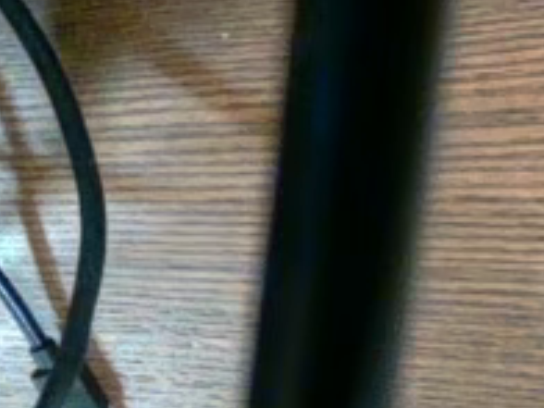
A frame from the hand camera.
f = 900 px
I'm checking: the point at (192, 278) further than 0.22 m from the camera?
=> no
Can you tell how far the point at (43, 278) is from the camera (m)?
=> 0.180 m
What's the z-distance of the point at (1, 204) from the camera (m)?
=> 0.175 m
